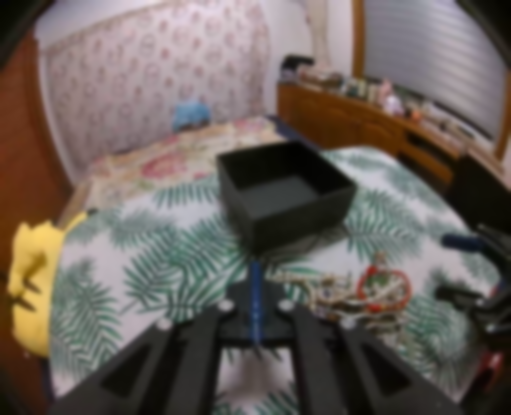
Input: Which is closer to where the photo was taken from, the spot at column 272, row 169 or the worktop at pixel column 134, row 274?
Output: the worktop at pixel column 134, row 274
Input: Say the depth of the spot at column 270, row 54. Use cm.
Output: ~155.4 cm
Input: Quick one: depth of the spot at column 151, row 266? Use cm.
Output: ~19.1 cm
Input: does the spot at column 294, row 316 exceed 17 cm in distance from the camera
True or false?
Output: false
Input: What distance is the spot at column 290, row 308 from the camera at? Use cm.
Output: ~7.5 cm
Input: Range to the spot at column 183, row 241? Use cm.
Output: ~21.7 cm
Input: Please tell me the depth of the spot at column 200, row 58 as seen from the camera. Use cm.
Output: ~137.0 cm
